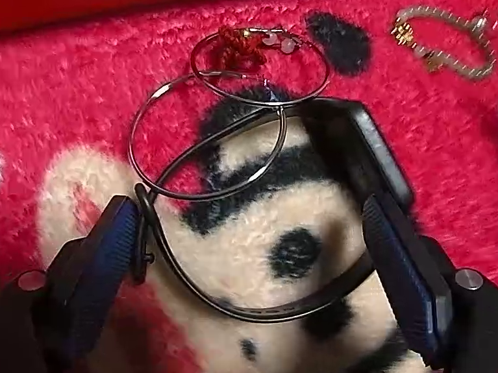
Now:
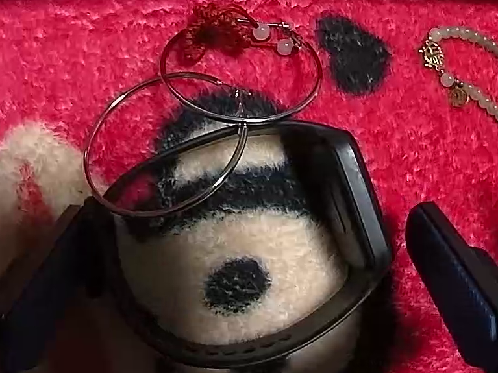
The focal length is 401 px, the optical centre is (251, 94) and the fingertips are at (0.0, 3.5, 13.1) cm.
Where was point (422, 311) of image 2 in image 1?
[450, 244]
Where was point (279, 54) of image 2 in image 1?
[283, 52]
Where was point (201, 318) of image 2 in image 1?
[271, 289]
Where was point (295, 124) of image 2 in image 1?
[320, 101]
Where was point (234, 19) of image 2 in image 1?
[240, 27]
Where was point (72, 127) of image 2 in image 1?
[116, 144]
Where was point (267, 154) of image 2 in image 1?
[294, 135]
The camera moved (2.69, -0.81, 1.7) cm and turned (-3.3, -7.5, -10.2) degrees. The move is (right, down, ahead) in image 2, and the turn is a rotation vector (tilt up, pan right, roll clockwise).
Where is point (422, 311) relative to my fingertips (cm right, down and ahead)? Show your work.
In image 1: (450, 244)
Lens distortion: large, but it mostly cancels out here
Corrected for the turn = (450, 244) rotated by (3.3, 7.5, 10.2) degrees = (484, 267)
Shift in x = 484 - 422 = 62 px
Pixels from centre = 484 - 251 = 233 px
Depth = (focal length × move right - pixels from centre × move ahead) / shift = (401 × 2.69 - 233 × 1.7) / 62 = (1078.69 - 396.1) / 62 = 682.59 / 62 = 11.0 cm
Right of the camera ≈ 5.7 cm
Down from the camera ≈ 7.2 cm
From the fingertips = (right, down, depth) - fingertips = (5.7, 7.2, 11.0) - (0.0, 3.5, 13.1) = (5.7, 3.7, -2.1) cm
Between the fingers? no
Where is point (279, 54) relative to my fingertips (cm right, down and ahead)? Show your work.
In image 1: (283, 52)
Lens distortion: small
Corrected for the turn = (283, 52) rotated by (3.3, 7.5, 10.2) degrees = (346, 39)
Shift in x = 346 - 279 = 67 px
Pixels from centre = 346 - 251 = 95 px
Depth = (focal length × move right - pixels from centre × move ahead) / shift = (401 × 2.69 - 95 × 1.7) / 67 = (1078.69 - 161.5) / 67 = 917.19 / 67 = 13.7 cm
Right of the camera = (x - centre x) × depth / focal length = (279 - 251) × 13.7 / 401 = 1.0 cm
Down from the camera = (y - centre y) × depth / focal length = (54 - 94) × 13.7 / 401 = -1.4 cm
From the fingertips = (right, down, depth) - fingertips = (1.0, -1.4, 13.7) - (0.0, 3.5, 13.1) = (1.0, -4.9, 0.6) cm
Between the fingers? no
